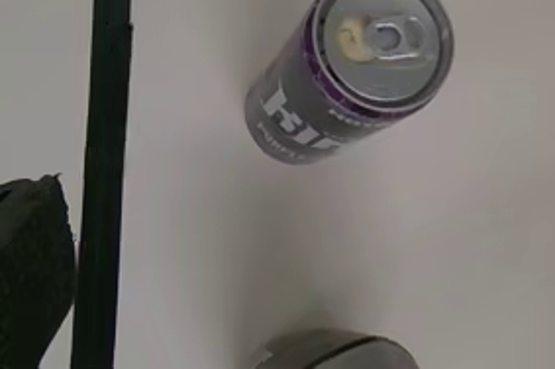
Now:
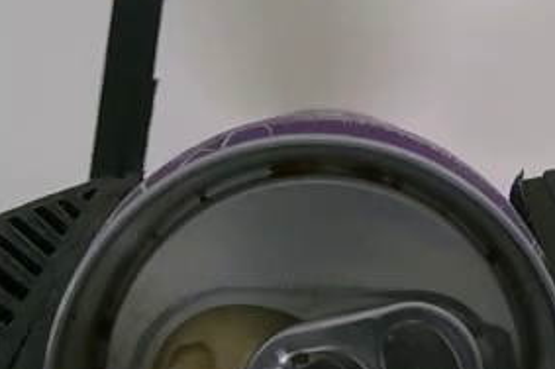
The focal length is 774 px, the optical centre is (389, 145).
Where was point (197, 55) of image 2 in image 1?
[159, 6]
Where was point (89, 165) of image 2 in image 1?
[87, 87]
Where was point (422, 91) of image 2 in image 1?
hidden
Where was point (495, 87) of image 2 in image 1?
hidden
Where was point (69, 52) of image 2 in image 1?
[65, 7]
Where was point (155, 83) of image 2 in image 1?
[131, 27]
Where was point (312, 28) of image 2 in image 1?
out of view
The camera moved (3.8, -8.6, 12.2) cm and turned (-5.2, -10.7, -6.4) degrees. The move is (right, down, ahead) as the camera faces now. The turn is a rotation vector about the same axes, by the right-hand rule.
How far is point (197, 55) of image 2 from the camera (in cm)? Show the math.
In image 1: (159, 6)
Lens distortion: small
Without the rotation = (159, 6) rotated by (5.2, 10.7, 6.4) degrees = (327, -78)
Parallax in y = -78 - 55 = -133 px
Pixels from centre = -78 - 145 = -223 px
Depth = (focal length * move down - pixels from centre * move ahead) / parallax = (774 * (-8.6) - (-223) * 12.2) / (-133) = (-6656.4 - (-2720.6)) / (-133) = -3935.8 / (-133) = 29.6 cm
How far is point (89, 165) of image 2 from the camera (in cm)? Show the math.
In image 1: (87, 87)
Lens distortion: small
Without the rotation = (87, 87) rotated by (5.2, 10.7, 6.4) degrees = (253, -4)
Parallax in y = -4 - 165 = -169 px
Pixels from centre = -4 - 145 = -149 px
Depth = (focal length * move down - pixels from centre * move ahead) / parallax = (774 * (-8.6) - (-149) * 12.2) / (-169) = (-6656.4 - (-1817.8)) / (-169) = -4838.6 / (-169) = 28.6 cm
